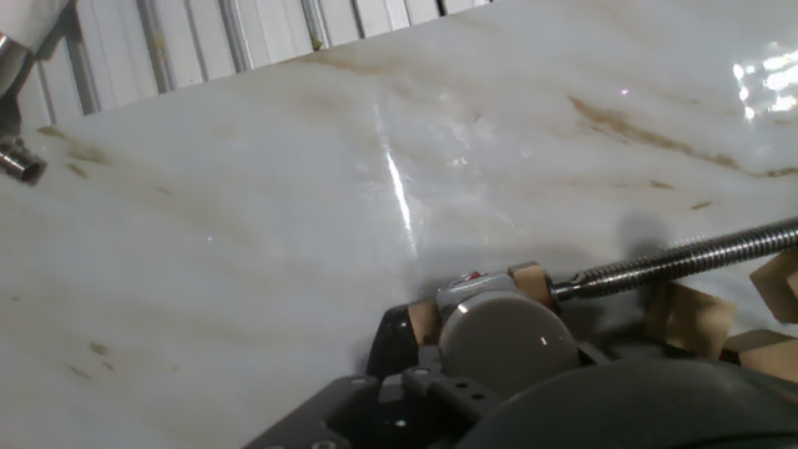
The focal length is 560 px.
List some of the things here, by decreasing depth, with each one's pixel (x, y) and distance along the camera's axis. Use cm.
1. metal tube fitting: [18, 162], 30.5 cm
2. wooden block: [754, 338], 29.1 cm
3. metal threaded rod: [772, 238], 28.9 cm
4. wooden block: [530, 278], 28.3 cm
5. wooden block: [682, 317], 27.8 cm
6. wooden block: [424, 318], 27.7 cm

